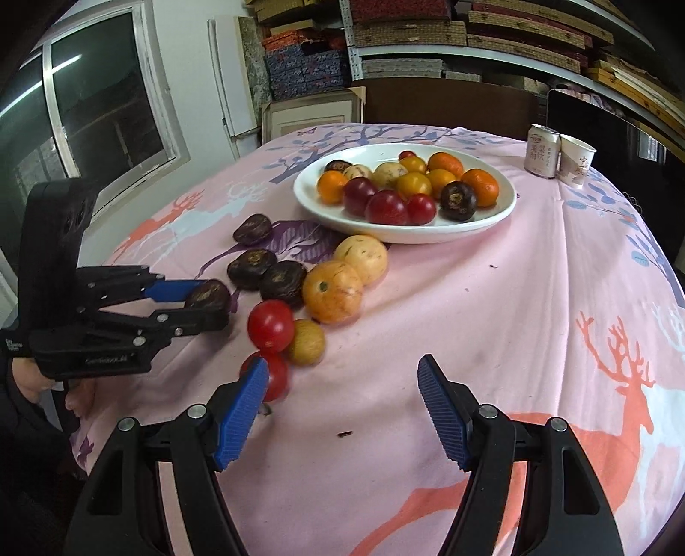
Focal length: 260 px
Along the optical axis, the drink can at pixel (543, 151) lies beyond the plate at pixel (407, 236) by 10.4cm.
The range from the camera to the tomatoes at pixel (271, 325) is 13.5cm.
The spot at (180, 454) is at a depth of 5.2cm.
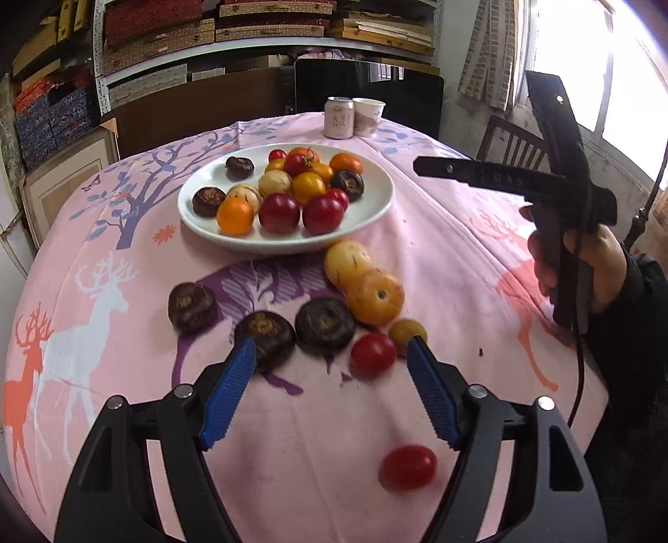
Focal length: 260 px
Along the optical axis, the spot at (375, 69) lies beyond the spot at (387, 489) by 89.3cm.
The range from the camera to the spot at (401, 254) is 25.1cm.
The spot at (506, 353) is at a depth of 17.0cm.
